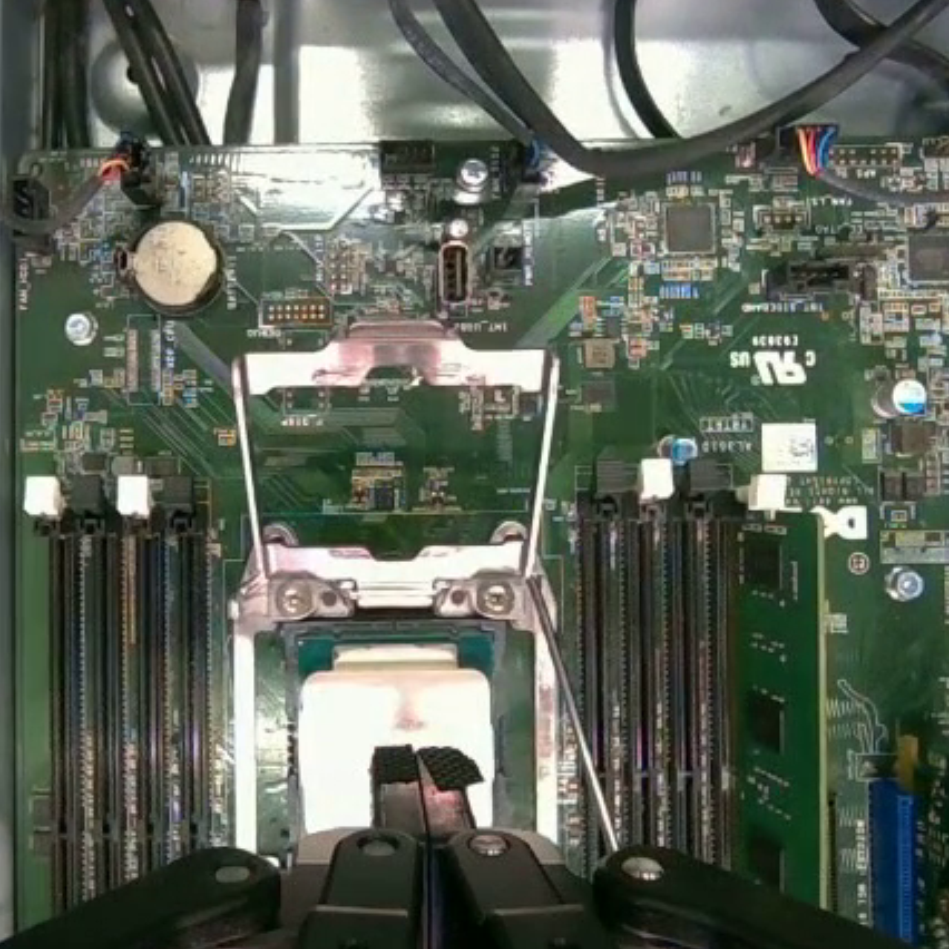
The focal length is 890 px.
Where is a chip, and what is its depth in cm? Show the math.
Position in the image: (395, 711)
Endpoints: (297, 742), (493, 730)
Size in pixels = sqrt((493 - 297)^2 + (742 - 730)^2) = 196 px
Real size ≈ 4.4 cm
Depth = focal length * real size / size in pixels = 890 * 4.4 / 196 = 20.0 cm
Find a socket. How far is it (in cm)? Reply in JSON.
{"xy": [317, 651], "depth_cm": 20.3}
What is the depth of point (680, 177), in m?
0.21
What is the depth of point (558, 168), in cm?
21.3
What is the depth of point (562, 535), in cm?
20.9
